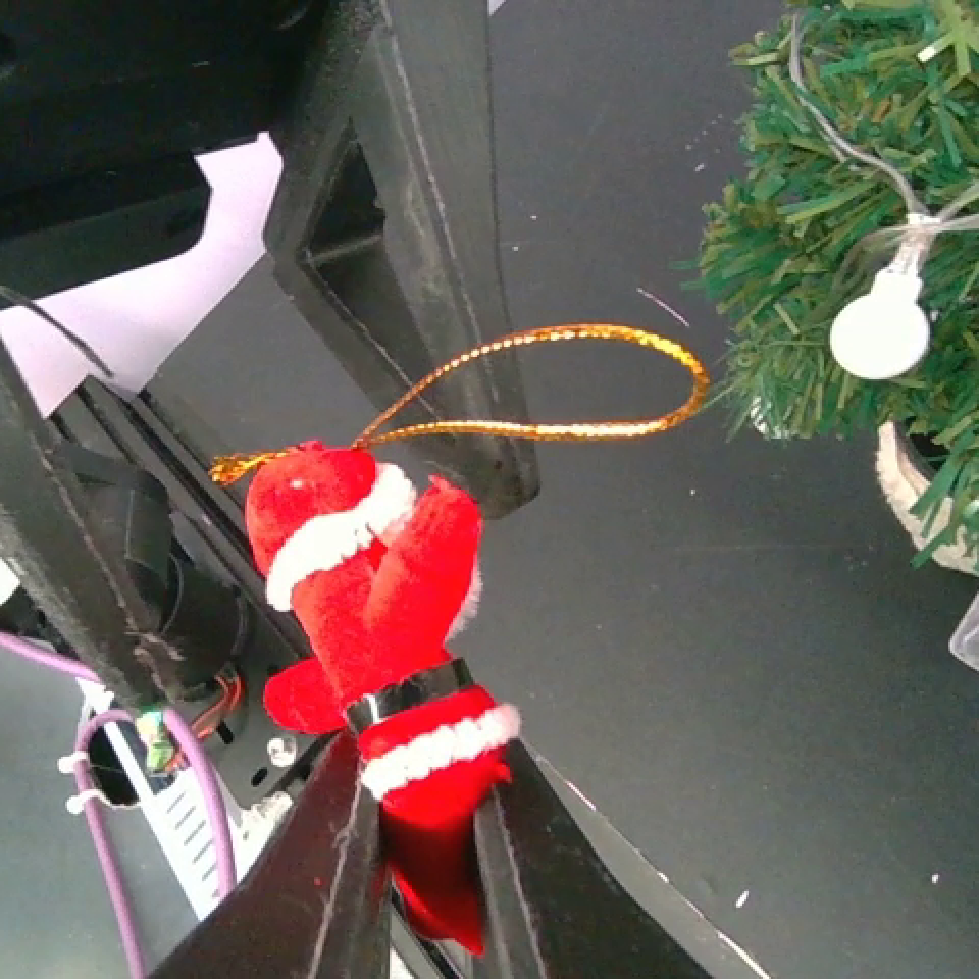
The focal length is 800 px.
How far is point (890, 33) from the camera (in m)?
0.15
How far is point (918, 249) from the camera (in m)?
0.14
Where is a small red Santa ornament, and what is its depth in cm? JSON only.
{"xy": [374, 565], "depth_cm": 8.0}
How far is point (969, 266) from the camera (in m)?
0.15
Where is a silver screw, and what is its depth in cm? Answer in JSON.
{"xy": [282, 749], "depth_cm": 39.4}
